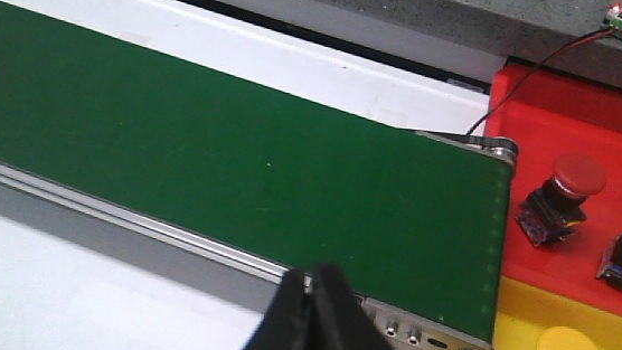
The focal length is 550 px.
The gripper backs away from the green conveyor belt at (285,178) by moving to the right.
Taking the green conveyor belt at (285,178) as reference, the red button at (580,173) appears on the right side in the photo.
